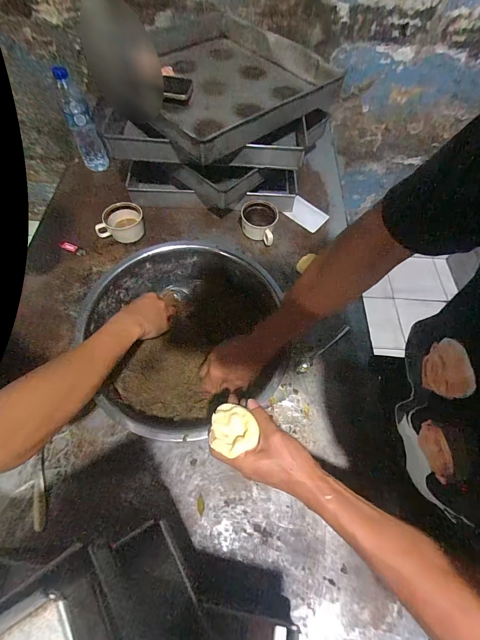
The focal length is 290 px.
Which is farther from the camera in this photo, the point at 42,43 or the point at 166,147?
the point at 42,43

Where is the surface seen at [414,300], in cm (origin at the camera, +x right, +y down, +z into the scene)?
(92.7, -10.5, 156.1)

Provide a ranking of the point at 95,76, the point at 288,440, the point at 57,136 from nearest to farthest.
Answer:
the point at 288,440, the point at 95,76, the point at 57,136

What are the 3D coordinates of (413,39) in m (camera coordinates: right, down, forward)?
(0.526, -0.852, 0.890)

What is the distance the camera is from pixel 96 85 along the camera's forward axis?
1060mm

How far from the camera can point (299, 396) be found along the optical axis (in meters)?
0.576

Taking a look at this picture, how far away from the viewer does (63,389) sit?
33.3 centimetres

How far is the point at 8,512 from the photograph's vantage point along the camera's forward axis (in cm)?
45.6

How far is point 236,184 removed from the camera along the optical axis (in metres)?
0.733

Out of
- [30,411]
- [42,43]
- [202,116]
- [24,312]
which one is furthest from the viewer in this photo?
[42,43]

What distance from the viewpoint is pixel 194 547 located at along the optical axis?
0.454 meters

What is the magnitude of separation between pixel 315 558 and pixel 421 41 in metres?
1.373

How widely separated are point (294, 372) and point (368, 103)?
3.454 feet

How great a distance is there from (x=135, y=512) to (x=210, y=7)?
1267 mm

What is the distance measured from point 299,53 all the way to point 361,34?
0.951ft

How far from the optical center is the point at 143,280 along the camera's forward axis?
0.578 meters

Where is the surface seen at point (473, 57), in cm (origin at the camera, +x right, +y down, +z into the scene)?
(72.7, -81.7, 91.2)

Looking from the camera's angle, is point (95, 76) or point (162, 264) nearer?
point (162, 264)

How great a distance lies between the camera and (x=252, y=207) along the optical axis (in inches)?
29.15

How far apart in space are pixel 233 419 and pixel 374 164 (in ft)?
4.444

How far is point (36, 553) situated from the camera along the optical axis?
0.422 m

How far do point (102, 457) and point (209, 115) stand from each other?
0.771m

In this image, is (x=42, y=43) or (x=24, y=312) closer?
(x=24, y=312)
